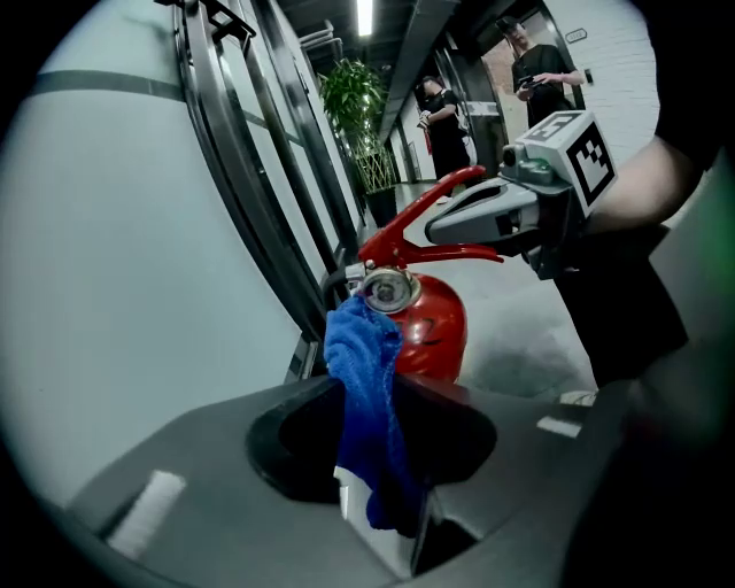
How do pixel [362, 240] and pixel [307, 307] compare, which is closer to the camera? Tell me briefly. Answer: Pixel [307, 307], I think.
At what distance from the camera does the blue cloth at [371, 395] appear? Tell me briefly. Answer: Close to 8.4cm.
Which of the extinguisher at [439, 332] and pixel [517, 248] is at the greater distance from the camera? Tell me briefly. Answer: Probably pixel [517, 248].
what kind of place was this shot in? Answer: Indoor hallway
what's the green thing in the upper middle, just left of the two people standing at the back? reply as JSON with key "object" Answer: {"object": "potted plant"}
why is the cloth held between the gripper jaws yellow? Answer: It isn't yellow, it's blue.
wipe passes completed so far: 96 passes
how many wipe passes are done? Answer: 96 passes
